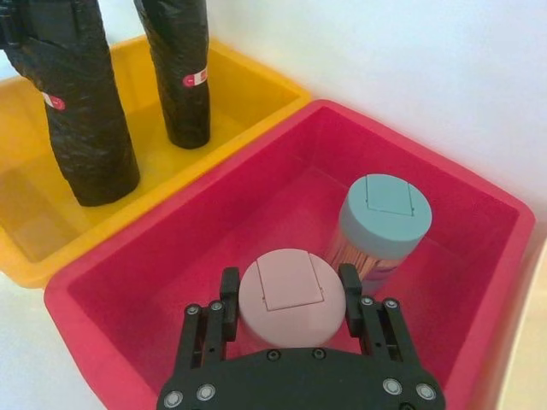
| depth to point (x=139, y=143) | 31.5 cm |
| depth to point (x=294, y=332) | 13.9 cm |
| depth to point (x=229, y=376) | 9.7 cm |
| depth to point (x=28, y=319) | 21.0 cm |
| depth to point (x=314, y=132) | 28.2 cm |
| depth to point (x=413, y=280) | 24.6 cm |
